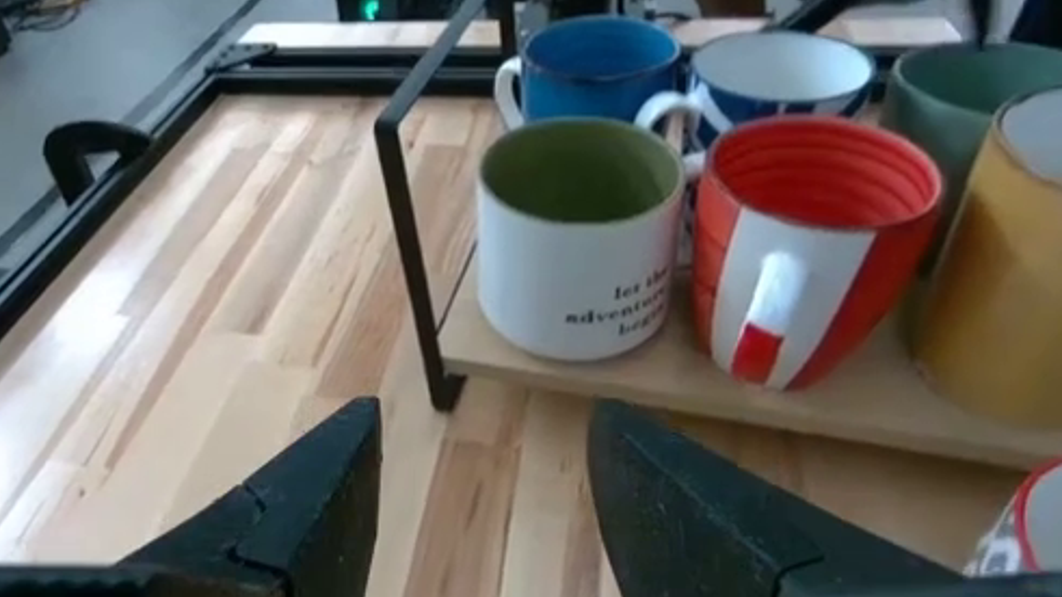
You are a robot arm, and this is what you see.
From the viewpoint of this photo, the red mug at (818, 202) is 314mm away.
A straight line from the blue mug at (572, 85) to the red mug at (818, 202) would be 132mm long.
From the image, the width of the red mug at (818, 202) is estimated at 85mm.
